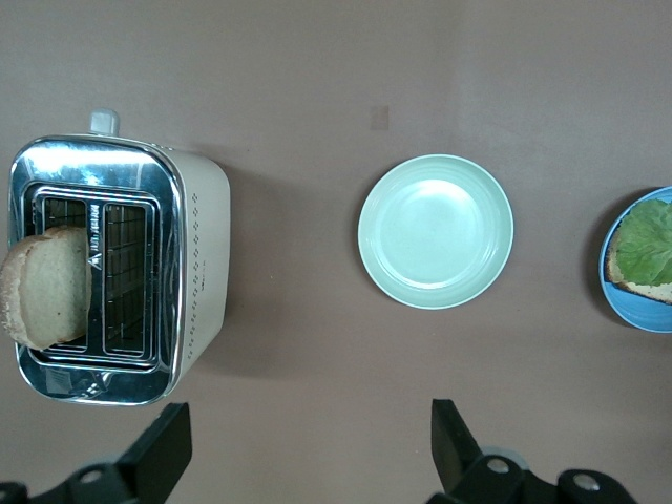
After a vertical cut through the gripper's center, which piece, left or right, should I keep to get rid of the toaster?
right

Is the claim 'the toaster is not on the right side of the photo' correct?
yes

